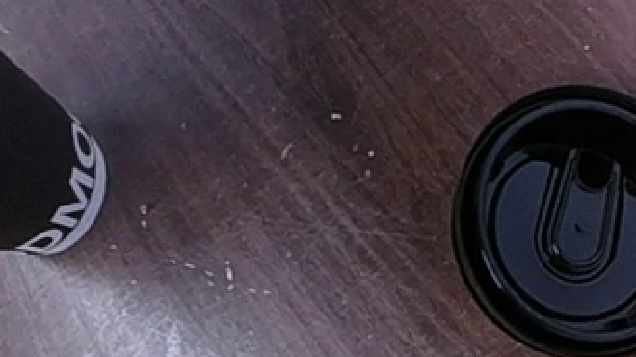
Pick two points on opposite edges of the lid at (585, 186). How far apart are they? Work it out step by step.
True size ≈ 8.6 cm
Opposite edges: (585, 87), (585, 356)
Size in the image = 356 - 87 = 269 px
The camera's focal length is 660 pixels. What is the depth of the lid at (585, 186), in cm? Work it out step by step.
Distance = focal length · true size / size in the image = 660 · 8.6 / 269 = 21.1 cm
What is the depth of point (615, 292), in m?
0.21
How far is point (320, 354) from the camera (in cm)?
23.2
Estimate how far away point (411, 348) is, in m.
0.23
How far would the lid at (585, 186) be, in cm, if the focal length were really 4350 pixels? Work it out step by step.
Distance = focal length · true size / size in the image = 4350 · 8.6 / 269 = 139.1 cm
